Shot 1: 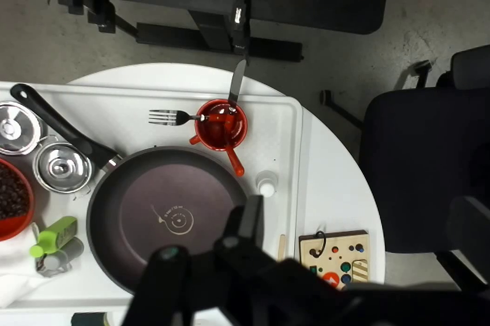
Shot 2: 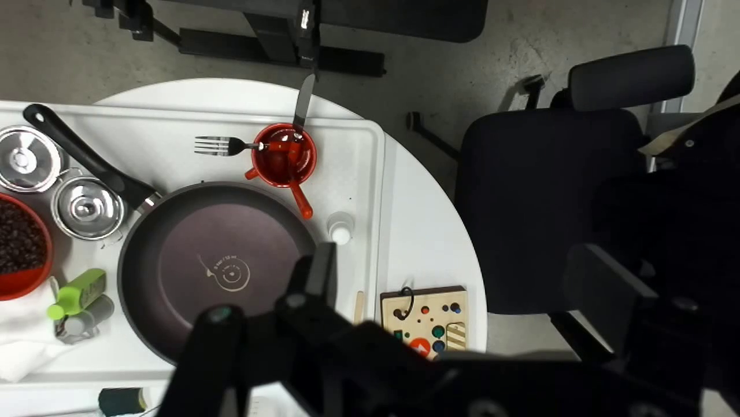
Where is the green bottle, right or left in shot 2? Left
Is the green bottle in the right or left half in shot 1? Left
